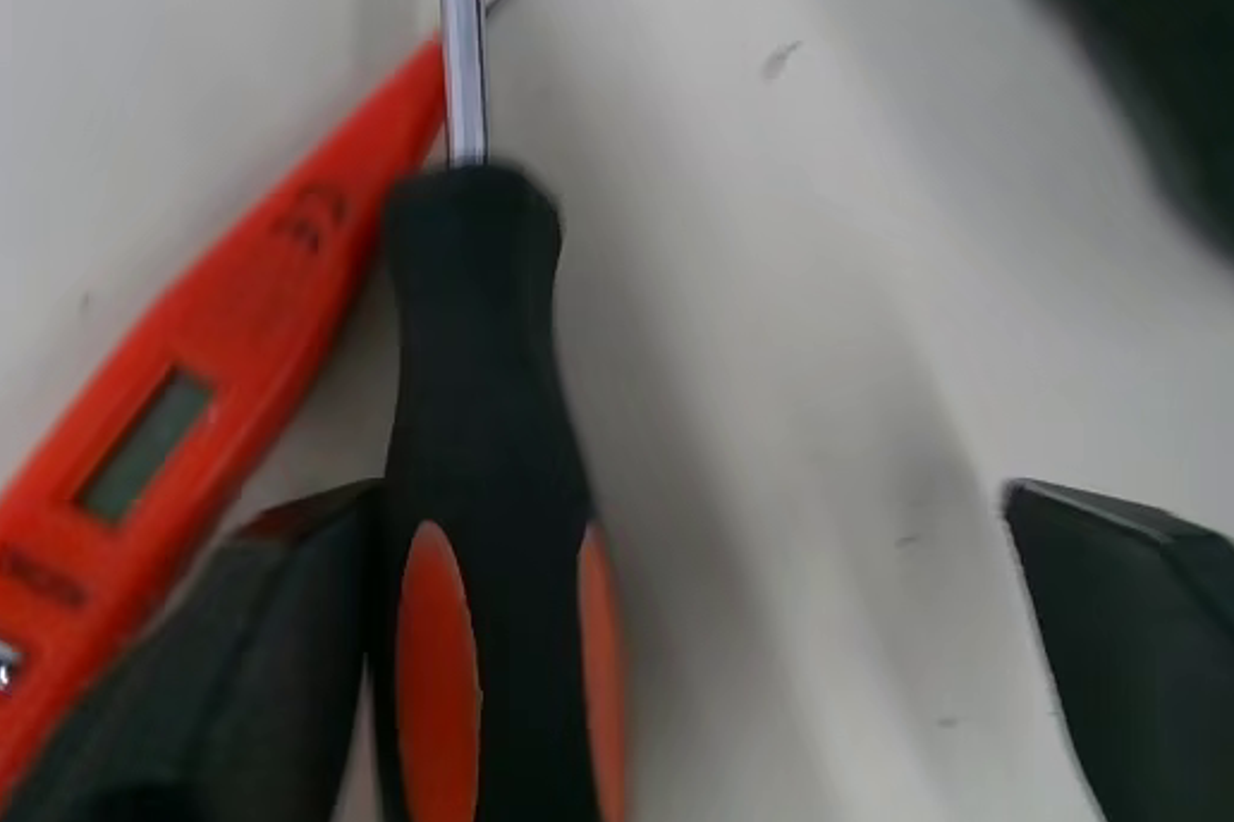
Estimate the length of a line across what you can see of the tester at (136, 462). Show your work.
Actual size ≈ 1.8 cm
Opposite edges: (67, 410), (213, 521)
Apparent size = √((213 − 67)² + (521 − 410)²) = 183 px
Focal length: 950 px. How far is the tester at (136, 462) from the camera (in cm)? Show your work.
Distance from the camera = focal length × actual size ÷ apparent size = 950 × 1.8 ÷ 183 = 9.3 cm
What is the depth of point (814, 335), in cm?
11.6
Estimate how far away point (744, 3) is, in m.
0.122
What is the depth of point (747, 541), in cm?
10.9
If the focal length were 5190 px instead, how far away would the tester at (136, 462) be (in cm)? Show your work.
Distance from the camera = focal length × actual size ÷ apparent size = 5190 × 1.8 ÷ 183 = 51.0 cm
